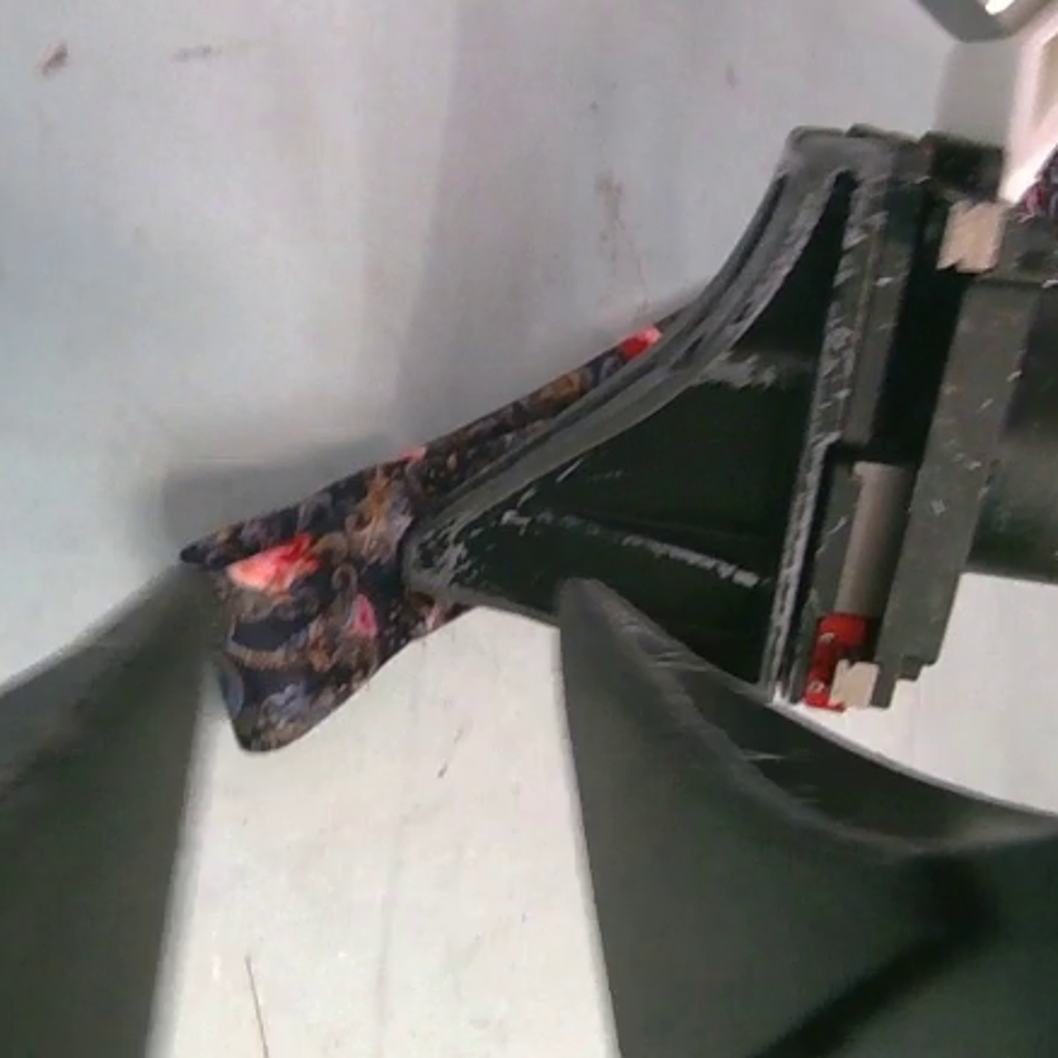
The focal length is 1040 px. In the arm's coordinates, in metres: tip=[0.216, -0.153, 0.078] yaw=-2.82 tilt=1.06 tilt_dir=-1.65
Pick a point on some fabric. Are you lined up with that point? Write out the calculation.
Fabric: pixel (305, 564)
Going straight down, the gripper lands at: (171, 584)
Offset right in the image ≈ 0.018 m
Offset up in the image ≈ 0.004 m
Image right, in the arm's axes = (cos(yaw), sin(yaw)) = (cos(-2.82), sin(-2.82)) = (-0.949, -0.316)
Image up, in the arm's axes = (-sin(yaw), cos(yaw)) = (0.316, -0.949)
Move = offset right × image right + offset up × image up = 0.018 × (-0.949, -0.316) + 0.004 × (0.316, -0.949) = (-0.016, -0.009) m
New position = tip + move = (0.216, -0.153) + (-0.016, -0.009) = (0.200, -0.162) m
Length of the move = √((-0.016)² + (-0.009)²) = 0.018 m
Lined up (within 0.02 m)? 0.018 < 0.02, so yes
